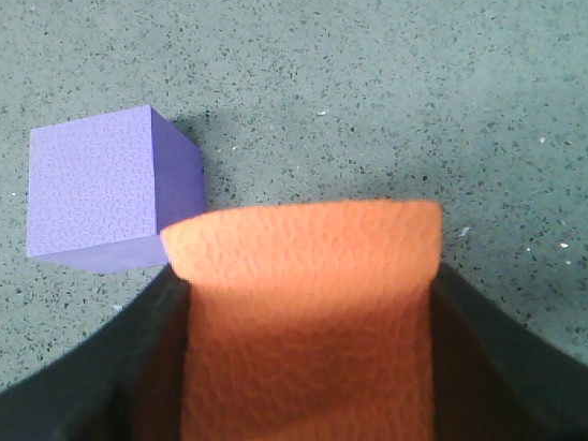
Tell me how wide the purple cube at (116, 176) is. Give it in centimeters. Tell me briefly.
A gripper closing on the purple cube at (116, 176) needs an opening of about 8.1 cm.
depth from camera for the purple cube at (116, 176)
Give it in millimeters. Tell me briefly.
The camera sees the purple cube at (116, 176) at a depth of 230 mm.
